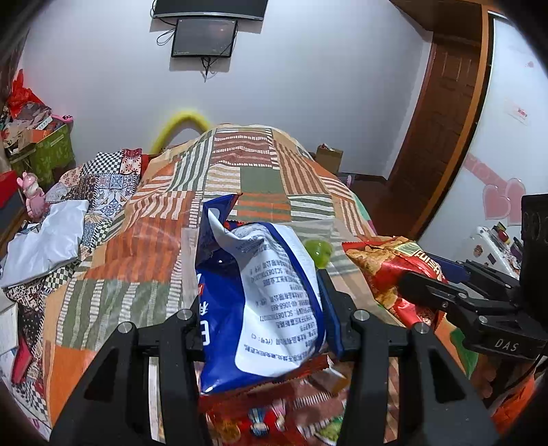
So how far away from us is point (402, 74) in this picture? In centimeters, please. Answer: 142.1 centimeters.
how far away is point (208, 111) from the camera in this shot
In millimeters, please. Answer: 1296 millimeters.
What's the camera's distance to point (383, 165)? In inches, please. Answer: 85.5 inches.
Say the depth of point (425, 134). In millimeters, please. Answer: 1585 millimeters.
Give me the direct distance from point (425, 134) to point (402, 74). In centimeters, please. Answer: 66.3 centimeters.
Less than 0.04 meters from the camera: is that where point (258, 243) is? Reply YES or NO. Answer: NO.
